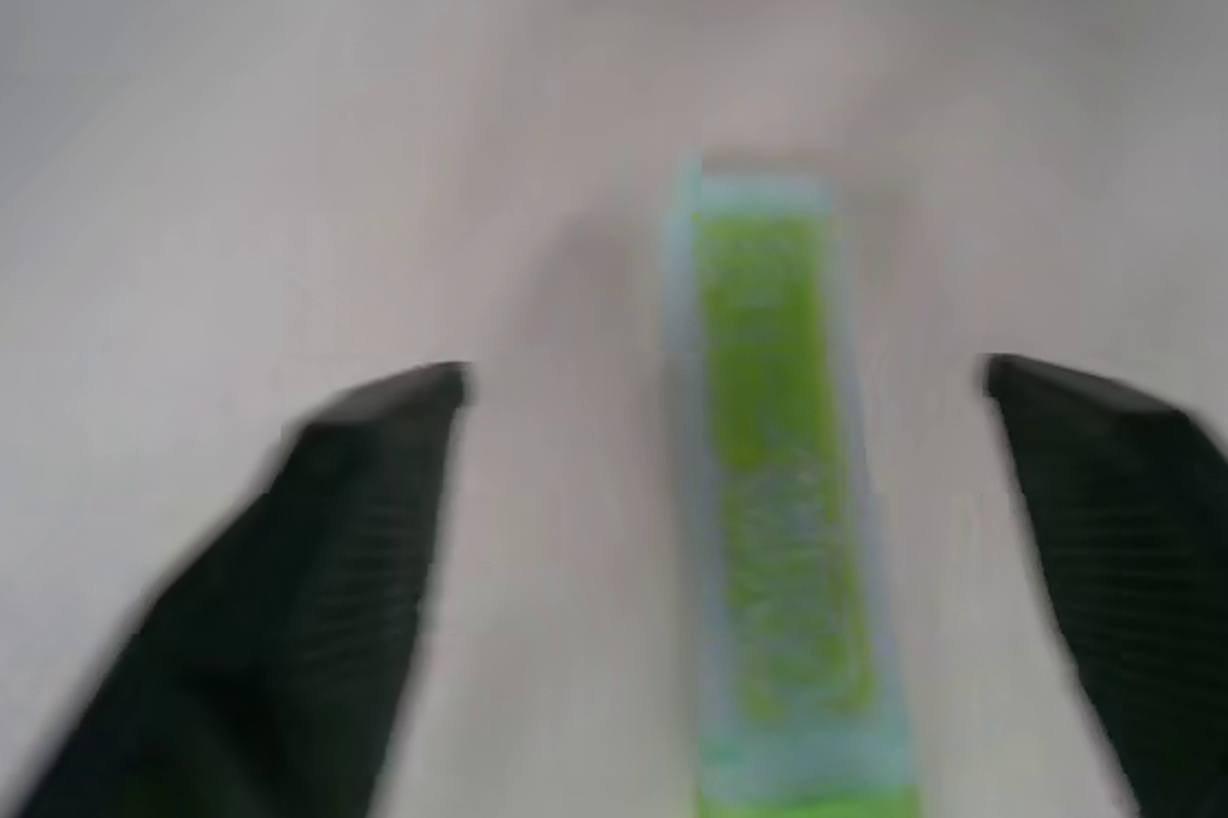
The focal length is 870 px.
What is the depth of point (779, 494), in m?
0.123
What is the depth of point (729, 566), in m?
0.119
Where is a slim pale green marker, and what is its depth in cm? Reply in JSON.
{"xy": [801, 718], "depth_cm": 11.2}
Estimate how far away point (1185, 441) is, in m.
0.071
